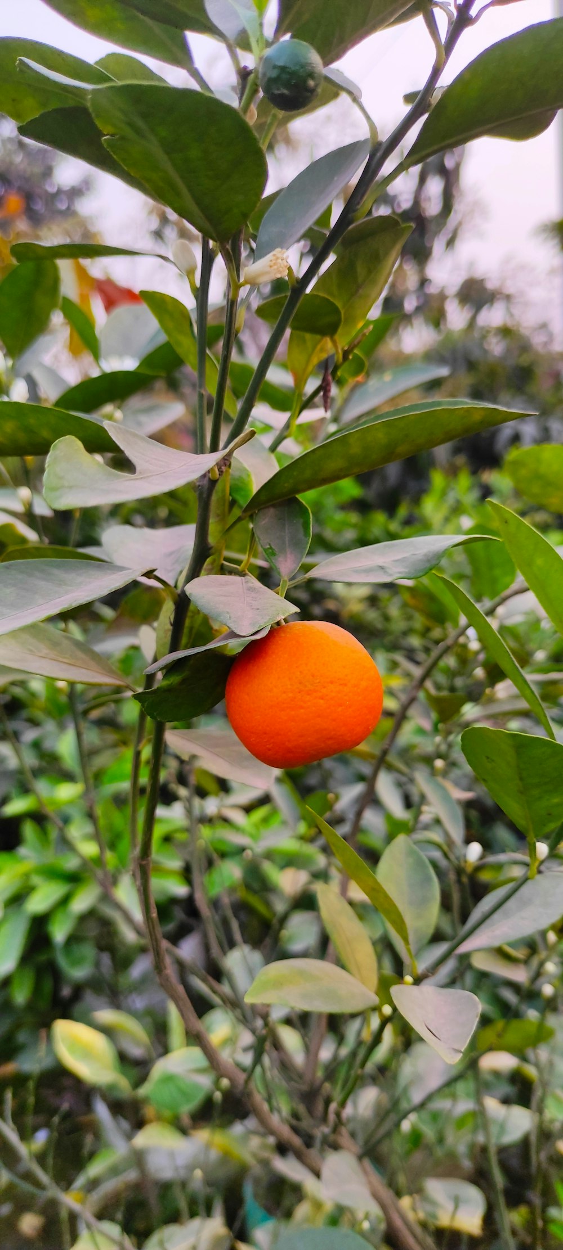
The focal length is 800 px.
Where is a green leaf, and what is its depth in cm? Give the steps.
Location: (378, 447)
Edge pixels: (243, 513), (521, 413)
Apparent size = √((521 - 243)² + (513 - 413)²) = 295 px
Real size ≈ 6.6 cm
Depth = focal length · real size / apparent size = 800 · 6.6 / 295 = 17.9 cm
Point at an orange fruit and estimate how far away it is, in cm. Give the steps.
Location: (303, 694)
Edge pixels: (229, 719), (377, 668)
Apparent size = √((377 - 229)² + (719 - 668)²) = 157 px
Real size ≈ 3.8 cm
Depth = focal length · real size / apparent size = 800 · 3.8 / 157 = 19.4 cm
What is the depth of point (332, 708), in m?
0.193
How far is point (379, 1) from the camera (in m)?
0.177
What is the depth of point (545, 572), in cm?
20.1
